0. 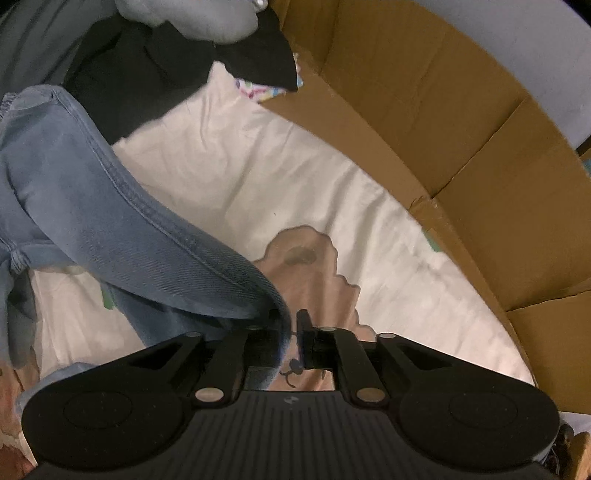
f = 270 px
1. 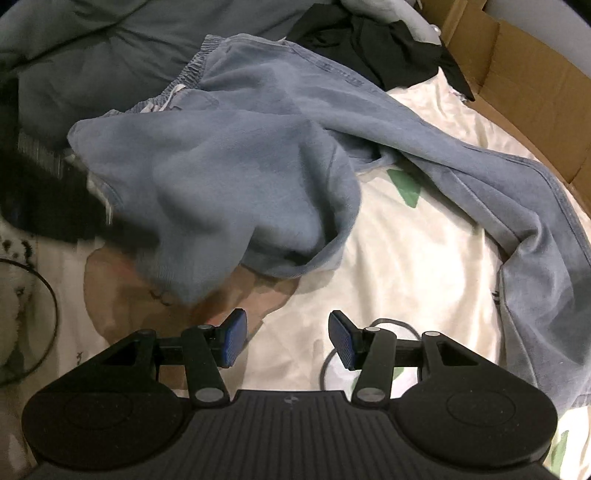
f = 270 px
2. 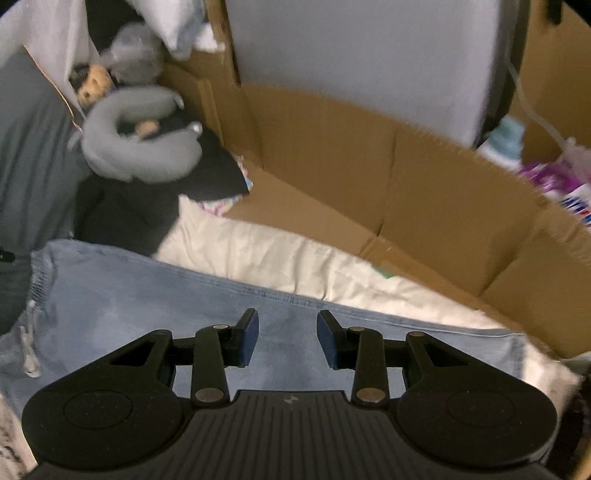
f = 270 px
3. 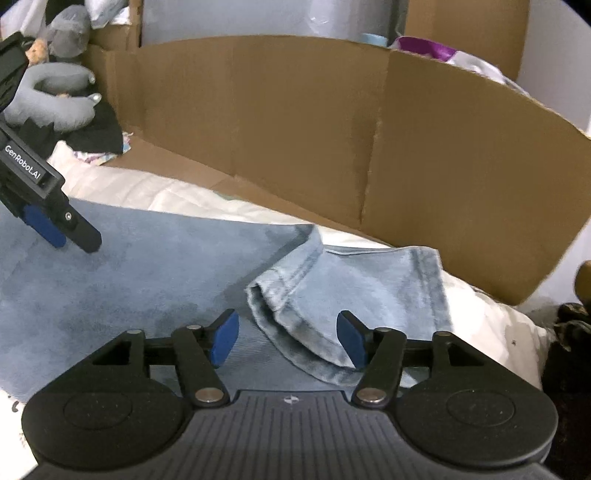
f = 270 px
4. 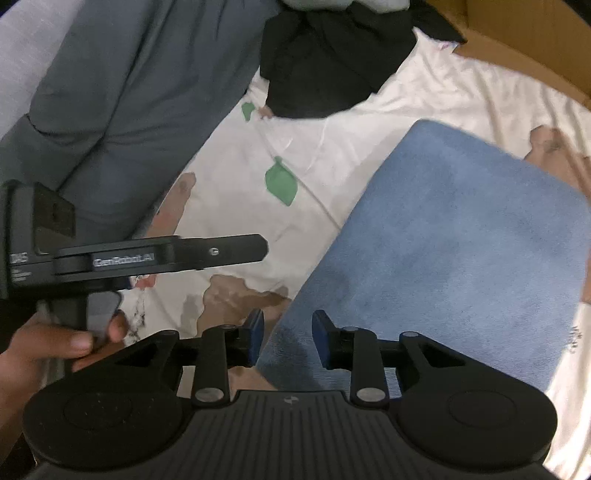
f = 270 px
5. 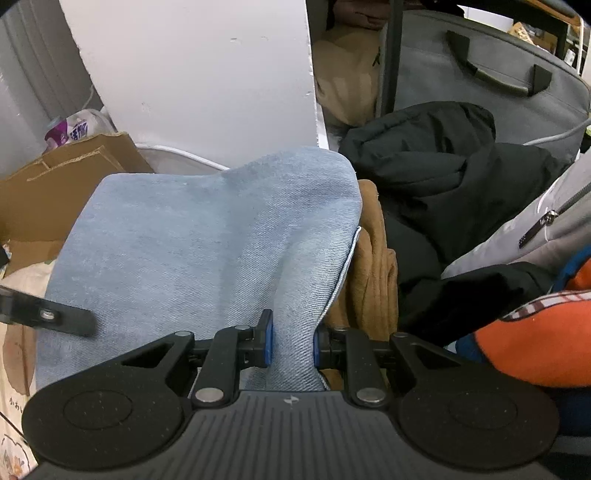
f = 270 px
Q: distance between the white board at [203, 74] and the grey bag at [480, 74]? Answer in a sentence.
The Euclidean distance from the white board at [203, 74] to the grey bag at [480, 74] measures 390mm.
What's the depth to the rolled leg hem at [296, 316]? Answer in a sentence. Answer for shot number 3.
In camera coordinates, the rolled leg hem at [296, 316] has a depth of 181mm.
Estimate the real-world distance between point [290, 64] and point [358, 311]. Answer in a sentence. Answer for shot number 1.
The distance separating point [290, 64] and point [358, 311] is roughly 379mm.
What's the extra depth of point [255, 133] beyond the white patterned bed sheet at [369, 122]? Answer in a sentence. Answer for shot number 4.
Point [255, 133] is more remote from the camera than the white patterned bed sheet at [369, 122] by 49mm.
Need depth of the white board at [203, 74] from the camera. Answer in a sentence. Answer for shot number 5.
The white board at [203, 74] appears at a camera distance of 230mm.
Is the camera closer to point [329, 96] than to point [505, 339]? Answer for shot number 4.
No
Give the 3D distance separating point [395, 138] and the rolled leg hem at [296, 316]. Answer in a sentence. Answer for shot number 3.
A straight line from point [395, 138] to the rolled leg hem at [296, 316] would be 180mm long.
